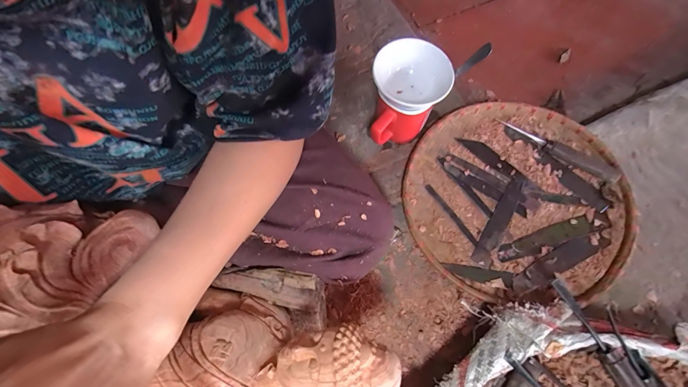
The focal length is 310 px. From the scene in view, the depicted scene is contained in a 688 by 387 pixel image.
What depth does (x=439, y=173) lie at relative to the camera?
46.0 cm

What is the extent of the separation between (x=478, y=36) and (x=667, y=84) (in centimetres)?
32.1

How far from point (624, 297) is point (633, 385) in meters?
0.139

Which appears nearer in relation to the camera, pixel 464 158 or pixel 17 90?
pixel 17 90

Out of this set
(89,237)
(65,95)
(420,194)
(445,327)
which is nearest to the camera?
(65,95)

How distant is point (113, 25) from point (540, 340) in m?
0.426

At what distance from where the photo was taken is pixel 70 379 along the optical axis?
0.138 m

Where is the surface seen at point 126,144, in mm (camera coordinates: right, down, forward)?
(-160, -36, 227)

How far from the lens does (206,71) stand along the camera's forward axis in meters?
0.201

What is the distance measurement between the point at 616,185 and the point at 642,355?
0.221m

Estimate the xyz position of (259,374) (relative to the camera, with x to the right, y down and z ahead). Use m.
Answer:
(-0.068, 0.145, 0.247)

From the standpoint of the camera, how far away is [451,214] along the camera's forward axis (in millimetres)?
436

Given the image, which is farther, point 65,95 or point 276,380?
point 276,380

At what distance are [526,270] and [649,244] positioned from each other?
0.556 feet

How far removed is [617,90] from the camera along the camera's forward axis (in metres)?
0.546

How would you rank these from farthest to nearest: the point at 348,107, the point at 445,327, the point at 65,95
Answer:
the point at 348,107, the point at 445,327, the point at 65,95

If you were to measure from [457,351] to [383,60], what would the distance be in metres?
0.371

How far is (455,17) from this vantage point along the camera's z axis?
2.192 ft

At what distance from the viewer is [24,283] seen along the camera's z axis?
223 millimetres

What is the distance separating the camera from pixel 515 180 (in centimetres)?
44.5

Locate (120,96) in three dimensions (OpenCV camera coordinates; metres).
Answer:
(-0.142, -0.062, 0.197)

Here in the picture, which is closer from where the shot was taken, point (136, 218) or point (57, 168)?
point (57, 168)

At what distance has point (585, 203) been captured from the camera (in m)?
0.425
